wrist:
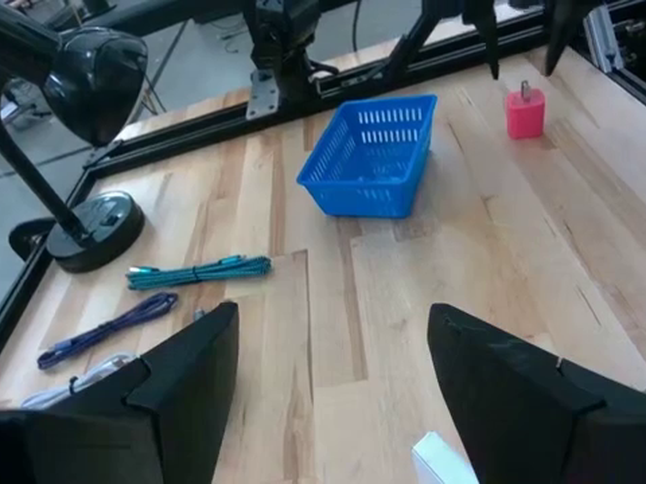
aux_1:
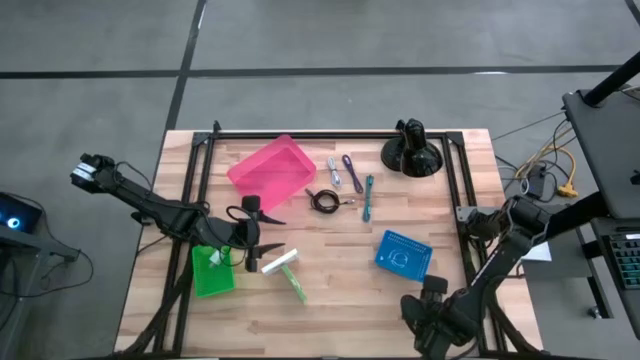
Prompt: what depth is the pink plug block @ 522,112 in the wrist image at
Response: Approximately 44 cm

